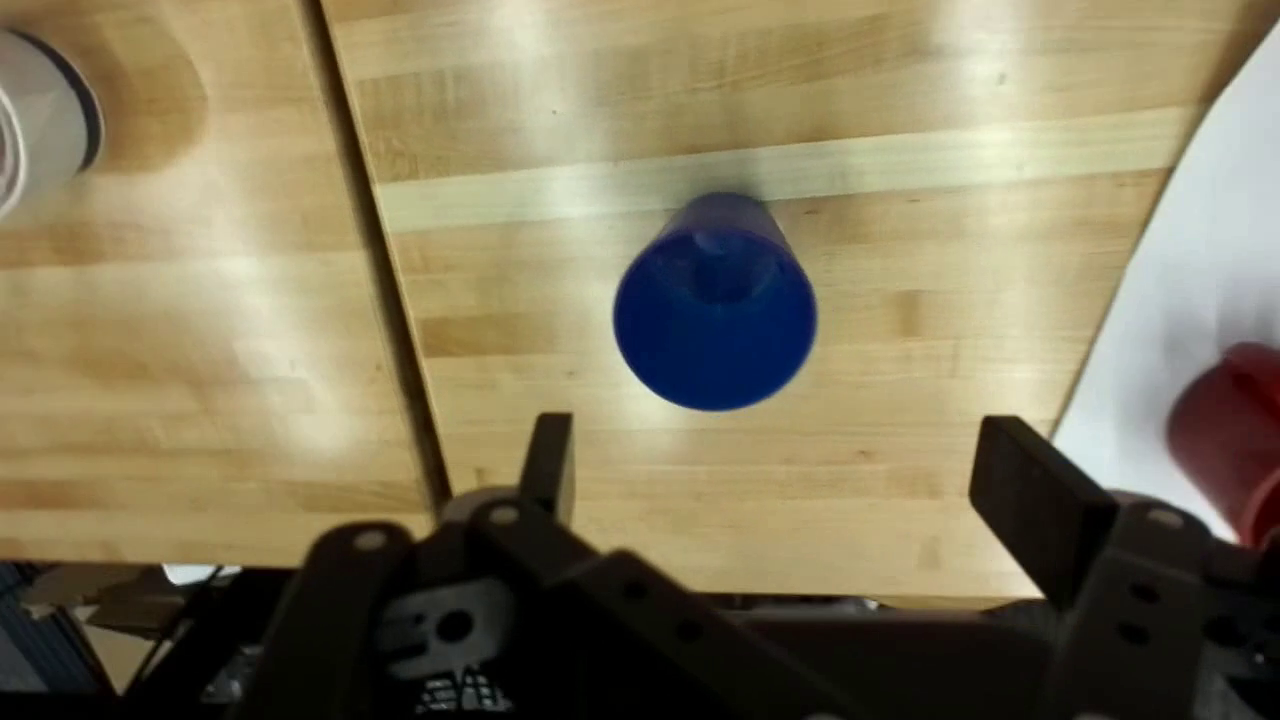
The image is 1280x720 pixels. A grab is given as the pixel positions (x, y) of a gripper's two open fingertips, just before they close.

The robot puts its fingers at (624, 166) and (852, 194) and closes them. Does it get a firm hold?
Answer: No

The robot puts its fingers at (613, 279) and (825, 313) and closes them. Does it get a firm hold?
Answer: Yes

